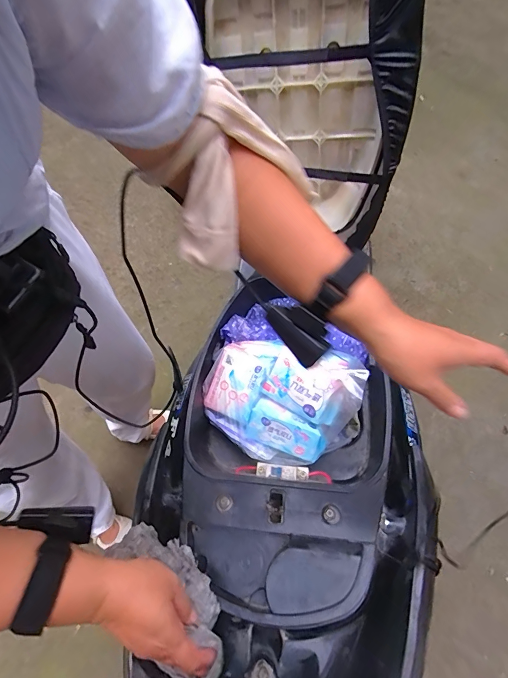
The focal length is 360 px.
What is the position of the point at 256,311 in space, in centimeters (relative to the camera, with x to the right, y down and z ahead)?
(0.5, -6.0, 79.3)

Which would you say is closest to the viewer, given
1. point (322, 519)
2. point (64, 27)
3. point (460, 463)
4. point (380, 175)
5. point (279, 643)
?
point (64, 27)

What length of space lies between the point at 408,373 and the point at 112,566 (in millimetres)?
320

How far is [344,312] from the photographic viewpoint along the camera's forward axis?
1.056 feet

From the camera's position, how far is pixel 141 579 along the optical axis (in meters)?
0.336

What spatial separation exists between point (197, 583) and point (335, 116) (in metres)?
0.675

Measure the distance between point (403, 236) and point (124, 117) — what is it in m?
1.553

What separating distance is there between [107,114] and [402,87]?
47.1 cm

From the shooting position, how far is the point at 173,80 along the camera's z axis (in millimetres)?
243

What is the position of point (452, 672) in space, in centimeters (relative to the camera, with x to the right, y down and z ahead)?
(51.8, 86.8, 94.0)

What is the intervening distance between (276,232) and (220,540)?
38.3 centimetres

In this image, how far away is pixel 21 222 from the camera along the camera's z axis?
1.132 ft

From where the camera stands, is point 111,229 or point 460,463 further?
point 111,229

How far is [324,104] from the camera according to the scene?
23.03 inches

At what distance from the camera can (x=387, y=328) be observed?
1.015 ft

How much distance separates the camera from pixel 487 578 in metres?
1.022

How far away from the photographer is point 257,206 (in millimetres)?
315

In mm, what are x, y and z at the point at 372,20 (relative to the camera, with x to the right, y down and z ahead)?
(155, -415, 470)

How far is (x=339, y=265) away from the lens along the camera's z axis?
0.319 meters

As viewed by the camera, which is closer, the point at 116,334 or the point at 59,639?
the point at 116,334

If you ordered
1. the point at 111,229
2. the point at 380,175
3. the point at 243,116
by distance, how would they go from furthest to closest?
the point at 111,229 → the point at 380,175 → the point at 243,116

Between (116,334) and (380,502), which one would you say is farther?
(116,334)

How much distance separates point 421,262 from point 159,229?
1134mm
